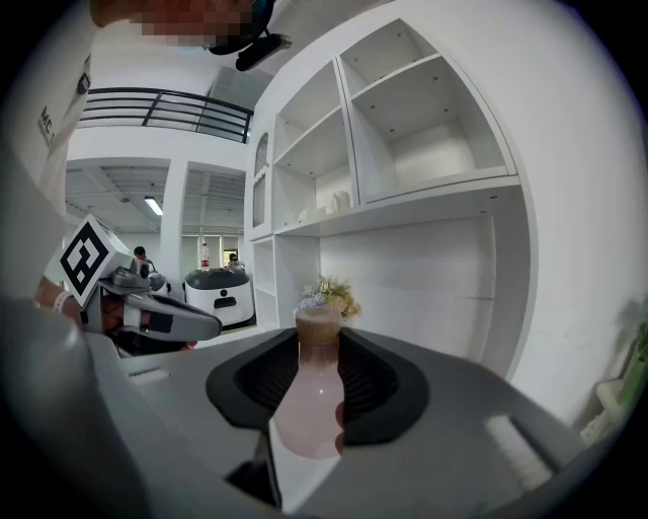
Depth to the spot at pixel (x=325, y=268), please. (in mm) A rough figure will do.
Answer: 749 mm from the camera.
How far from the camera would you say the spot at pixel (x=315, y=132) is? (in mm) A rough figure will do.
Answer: About 432 mm from the camera.
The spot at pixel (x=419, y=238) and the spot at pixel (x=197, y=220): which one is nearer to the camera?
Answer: Looks like the spot at pixel (x=419, y=238).
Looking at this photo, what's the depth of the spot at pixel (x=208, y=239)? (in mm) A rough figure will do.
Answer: That's 4896 mm.
